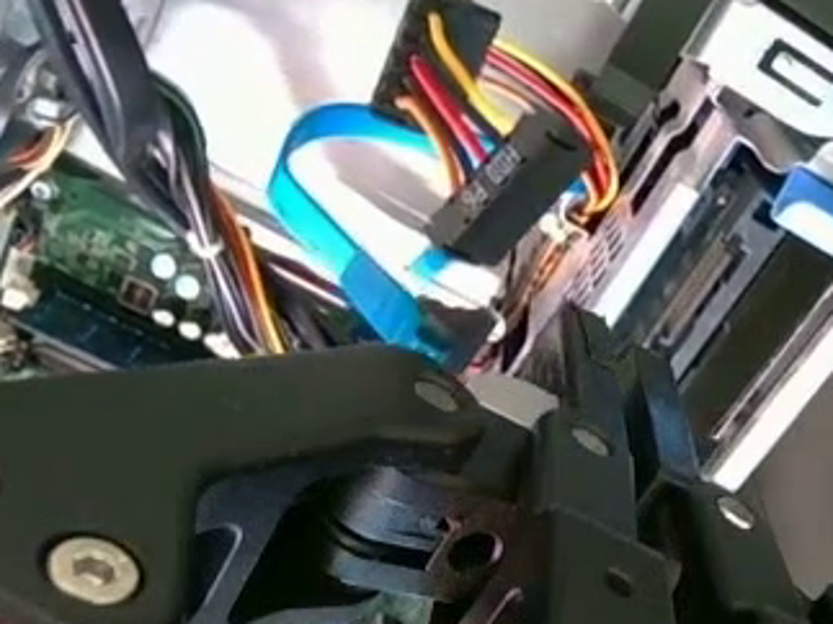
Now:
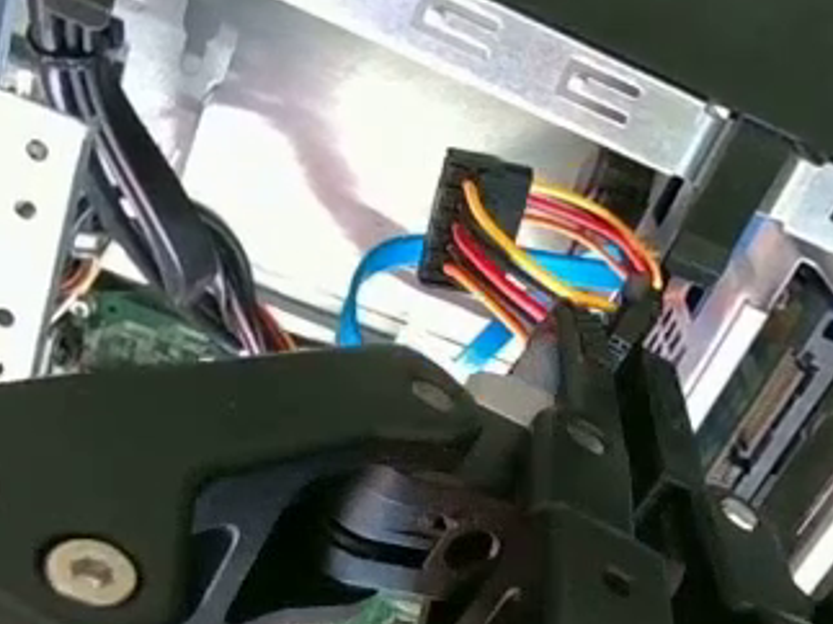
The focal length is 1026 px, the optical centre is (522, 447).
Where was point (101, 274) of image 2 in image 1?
[64, 155]
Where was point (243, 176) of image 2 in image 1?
[221, 75]
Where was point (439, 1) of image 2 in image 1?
out of view
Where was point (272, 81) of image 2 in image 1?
out of view
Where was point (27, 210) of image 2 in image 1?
out of view
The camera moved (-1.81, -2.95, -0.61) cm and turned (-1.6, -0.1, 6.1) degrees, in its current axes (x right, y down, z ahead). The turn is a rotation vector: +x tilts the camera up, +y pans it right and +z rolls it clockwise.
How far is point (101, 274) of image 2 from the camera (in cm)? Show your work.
In image 1: (64, 155)
Lens distortion: small
Without the rotation = (64, 155) rotated by (1.6, 0.1, -6.1) degrees = (32, 175)
Shift in y = 175 - 274 = -99 px
Pixels from centre = 175 - 447 = -272 px
Depth = (focal length * move down - pixels from centre * move ahead) / shift = (1026 * (-2.95) - (-272) * (-0.61)) / (-99) = (-3026.7 - 165.92) / (-99) = -3192.62 / (-99) = 32.2 cm
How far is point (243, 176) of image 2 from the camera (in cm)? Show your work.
In image 1: (221, 75)
Lens distortion: small
Without the rotation = (221, 75) rotated by (1.6, 0.1, -6.1) degrees = (180, 77)
Shift in y = 77 - 176 = -99 px
Pixels from centre = 77 - 447 = -370 px
Depth = (focal length * move down - pixels from centre * move ahead) / shift = (1026 * (-2.95) - (-370) * (-0.61)) / (-99) = (-3026.7 - 225.7) / (-99) = -3252.4 / (-99) = 32.9 cm
